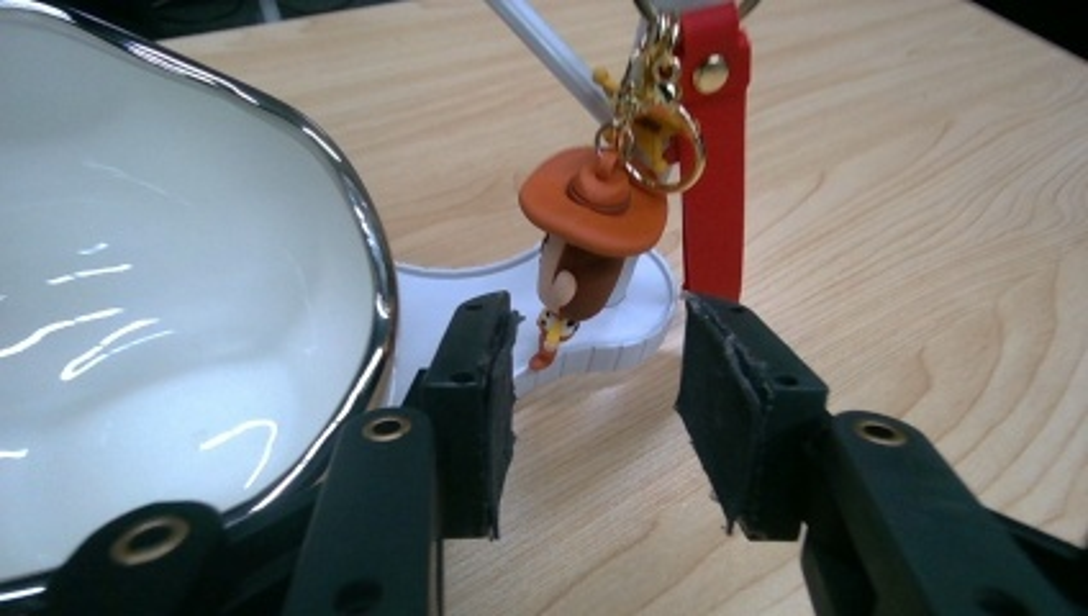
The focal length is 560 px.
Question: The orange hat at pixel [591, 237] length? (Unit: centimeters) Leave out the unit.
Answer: 3.5

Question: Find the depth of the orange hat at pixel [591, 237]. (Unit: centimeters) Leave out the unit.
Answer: 12.8

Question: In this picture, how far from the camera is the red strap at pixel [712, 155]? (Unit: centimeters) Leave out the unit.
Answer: 13.9

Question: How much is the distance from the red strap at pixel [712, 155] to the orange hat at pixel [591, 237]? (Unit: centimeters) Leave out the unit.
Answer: 4.0

